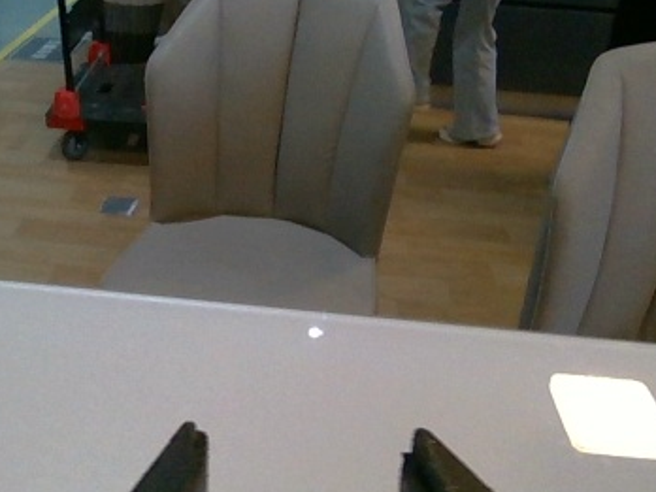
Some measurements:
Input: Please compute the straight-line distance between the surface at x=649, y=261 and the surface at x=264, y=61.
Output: 65.4 cm or so.
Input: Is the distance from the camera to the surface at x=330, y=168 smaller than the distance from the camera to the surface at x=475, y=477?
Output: no
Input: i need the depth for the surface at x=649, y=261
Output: Somewhere near 117.9 cm.
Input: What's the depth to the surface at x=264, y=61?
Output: The surface at x=264, y=61 sits about 120.0 cm away.
